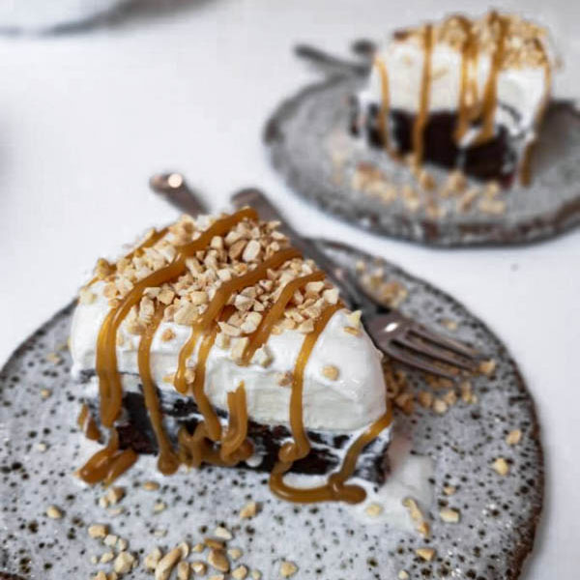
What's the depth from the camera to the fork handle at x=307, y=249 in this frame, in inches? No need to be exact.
18 inches

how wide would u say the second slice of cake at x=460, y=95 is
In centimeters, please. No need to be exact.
9 centimeters

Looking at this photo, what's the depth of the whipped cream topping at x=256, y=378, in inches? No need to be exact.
14 inches

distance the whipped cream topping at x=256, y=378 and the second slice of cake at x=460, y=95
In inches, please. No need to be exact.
8 inches

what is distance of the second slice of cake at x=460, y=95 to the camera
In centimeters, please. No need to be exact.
52 centimeters

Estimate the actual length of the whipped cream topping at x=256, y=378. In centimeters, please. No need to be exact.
10 centimeters

